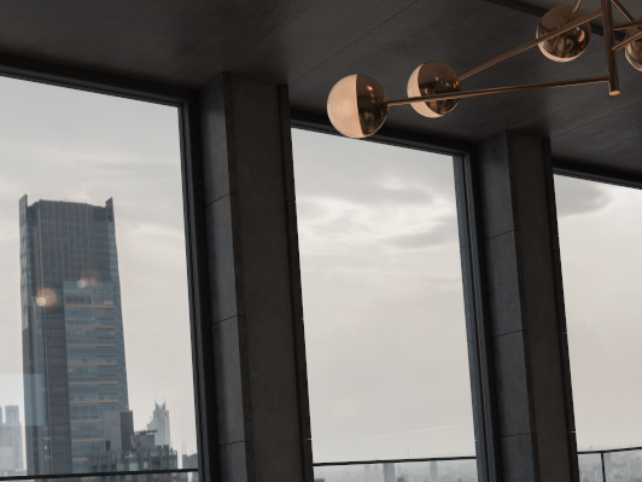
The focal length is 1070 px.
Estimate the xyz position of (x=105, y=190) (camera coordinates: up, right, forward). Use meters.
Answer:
(0.23, -1.03, 5.21)

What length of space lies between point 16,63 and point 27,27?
0.98 ft

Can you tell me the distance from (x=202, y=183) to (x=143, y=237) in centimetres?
44

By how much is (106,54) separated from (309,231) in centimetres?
141

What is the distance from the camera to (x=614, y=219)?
289 inches

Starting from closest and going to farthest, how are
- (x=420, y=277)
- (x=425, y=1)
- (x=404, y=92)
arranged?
(x=425, y=1) < (x=404, y=92) < (x=420, y=277)

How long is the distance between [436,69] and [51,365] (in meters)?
2.23

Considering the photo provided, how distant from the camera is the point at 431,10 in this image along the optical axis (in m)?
4.90

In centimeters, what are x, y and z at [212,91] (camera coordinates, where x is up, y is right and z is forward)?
(73, -53, 546)

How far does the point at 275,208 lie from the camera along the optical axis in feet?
17.8

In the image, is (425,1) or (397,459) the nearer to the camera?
(425,1)

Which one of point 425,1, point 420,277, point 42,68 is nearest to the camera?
point 425,1

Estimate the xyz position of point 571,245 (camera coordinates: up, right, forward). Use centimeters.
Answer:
(-3, 164, 703)

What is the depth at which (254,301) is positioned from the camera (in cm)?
521

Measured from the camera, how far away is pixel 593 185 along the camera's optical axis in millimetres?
7291

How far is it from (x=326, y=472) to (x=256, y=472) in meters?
0.65

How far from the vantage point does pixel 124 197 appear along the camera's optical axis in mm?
5256

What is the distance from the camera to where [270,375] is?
5.16m

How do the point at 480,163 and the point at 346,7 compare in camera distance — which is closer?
the point at 346,7

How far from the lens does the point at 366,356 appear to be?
19.2ft

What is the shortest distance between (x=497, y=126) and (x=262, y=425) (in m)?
2.43

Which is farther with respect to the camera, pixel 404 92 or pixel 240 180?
pixel 404 92

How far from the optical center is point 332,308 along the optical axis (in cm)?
580
